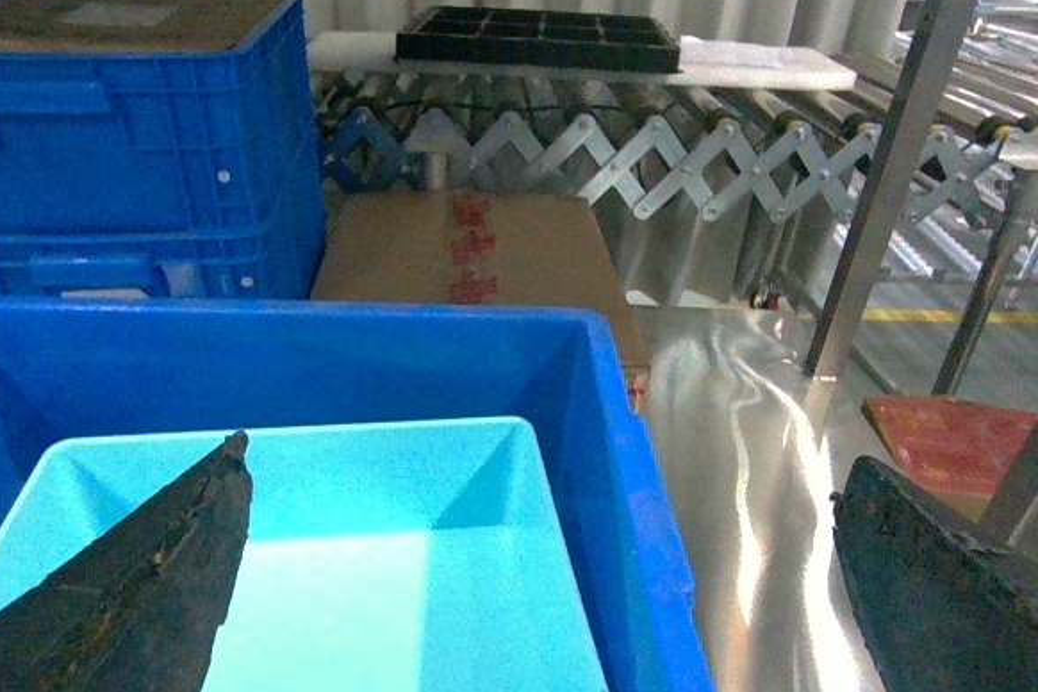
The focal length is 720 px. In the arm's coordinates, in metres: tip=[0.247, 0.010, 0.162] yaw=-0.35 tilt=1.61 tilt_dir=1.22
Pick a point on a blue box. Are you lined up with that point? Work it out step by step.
Blue box: at (362, 578)
Spot straight below the gripper: below the image
Gap right in the image ≈ -0.090 m
Gap up in the image ≈ 0.269 m
Image right, in the arm's axes = (cos(yaw), sin(yaw)) = (cos(-0.35), sin(-0.35)) = (0.939, -0.343)
Image up, in the arm's axes = (-sin(yaw), cos(yaw)) = (0.343, 0.939)
Move = gap right · image right + gap up · image up = -0.090 · (0.939, -0.343) + 0.269 · (0.343, 0.939) = (0.008, 0.283) m
New position = tip + move = (0.247, 0.010) + (0.008, 0.283) = (0.255, 0.293) m
Length of the move = √(0.008² + 0.283²) = 0.283 m
Lined up (within 0.02 m)? 0.283 ≥ 0.02, so no
